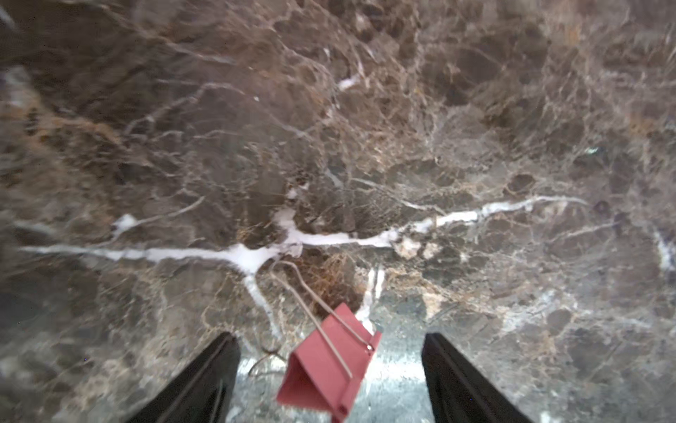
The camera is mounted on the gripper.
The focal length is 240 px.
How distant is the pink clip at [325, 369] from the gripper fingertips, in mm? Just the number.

8

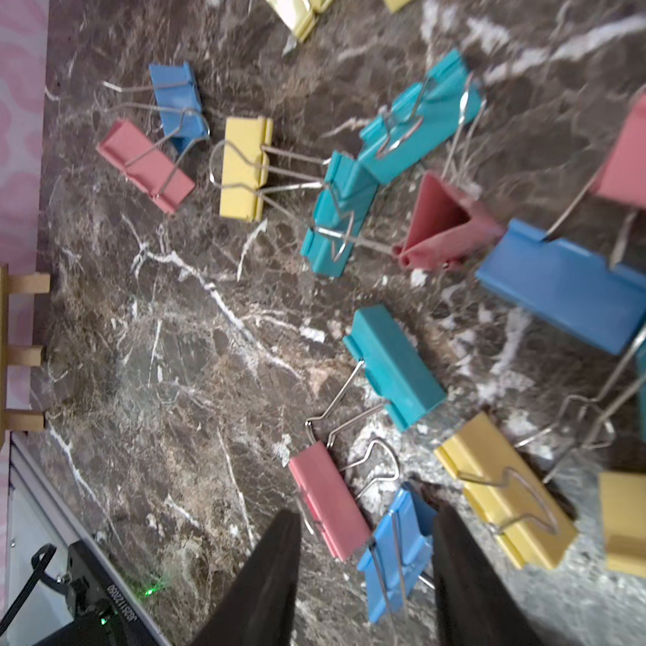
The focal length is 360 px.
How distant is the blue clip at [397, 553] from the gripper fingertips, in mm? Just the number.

76

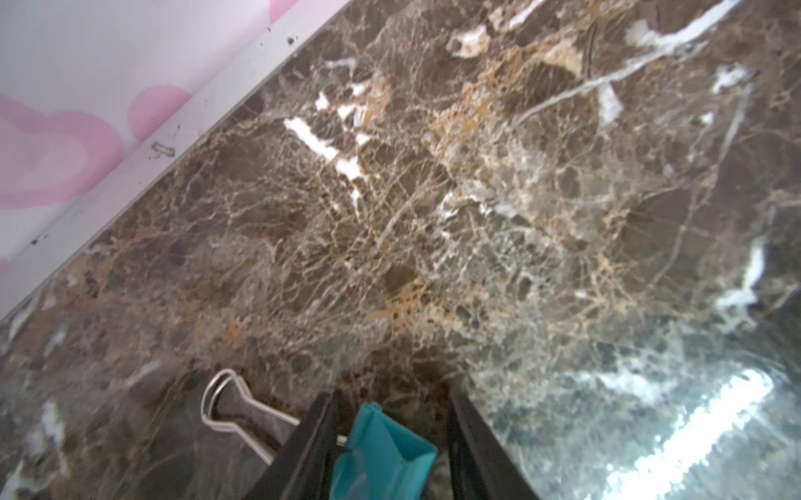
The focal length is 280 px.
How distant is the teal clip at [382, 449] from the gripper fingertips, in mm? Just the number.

12

